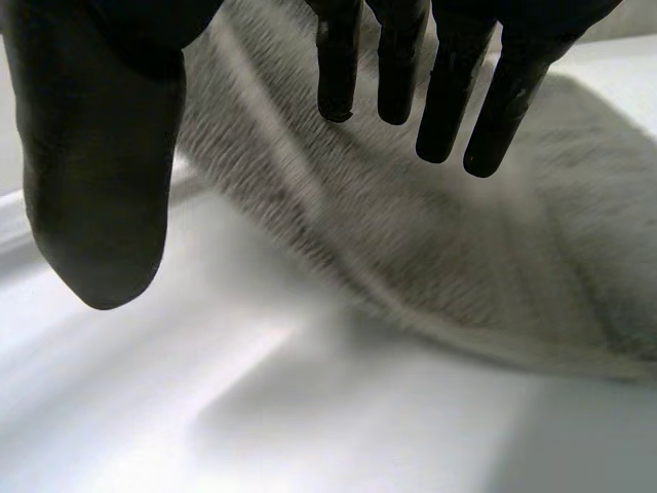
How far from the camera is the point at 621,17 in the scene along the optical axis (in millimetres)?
548

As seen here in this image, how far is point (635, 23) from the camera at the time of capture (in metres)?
0.541
